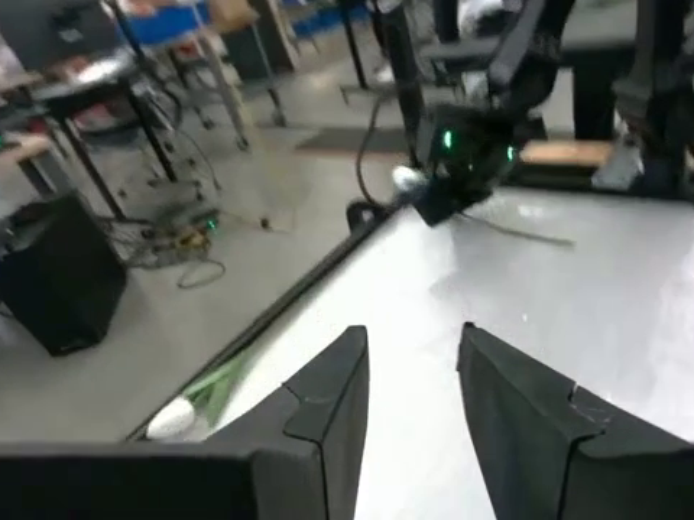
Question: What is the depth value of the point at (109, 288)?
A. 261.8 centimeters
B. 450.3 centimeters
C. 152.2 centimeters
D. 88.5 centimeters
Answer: A

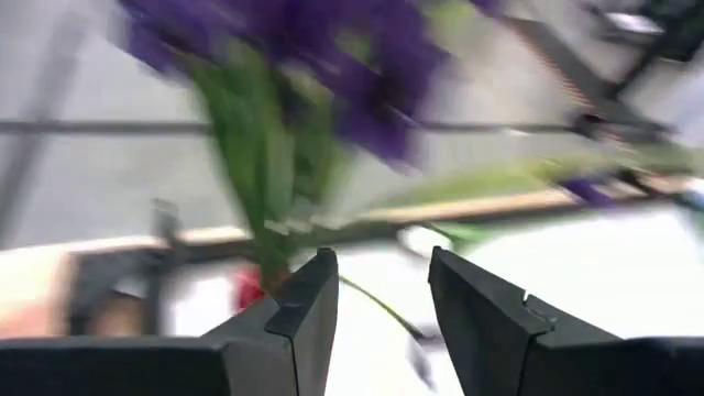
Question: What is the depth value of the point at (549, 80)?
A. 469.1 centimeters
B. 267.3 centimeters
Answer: B

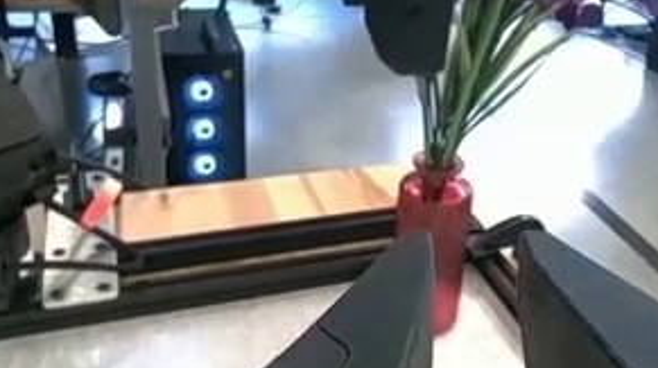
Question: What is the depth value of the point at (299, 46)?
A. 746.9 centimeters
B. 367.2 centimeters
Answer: B

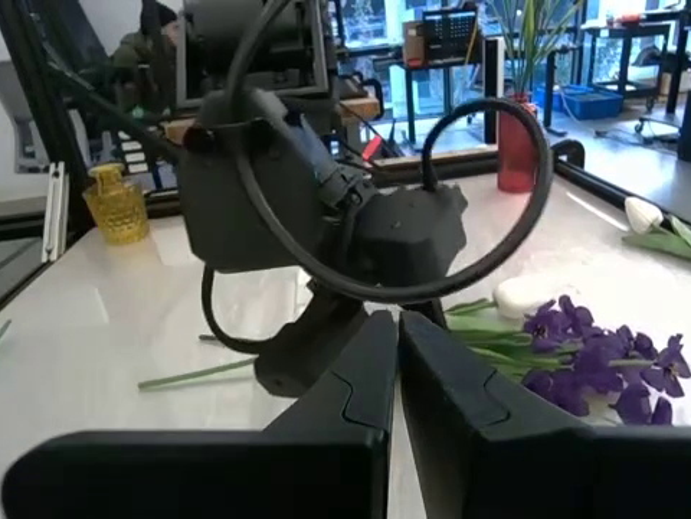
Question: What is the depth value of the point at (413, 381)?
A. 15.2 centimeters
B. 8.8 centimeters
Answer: B

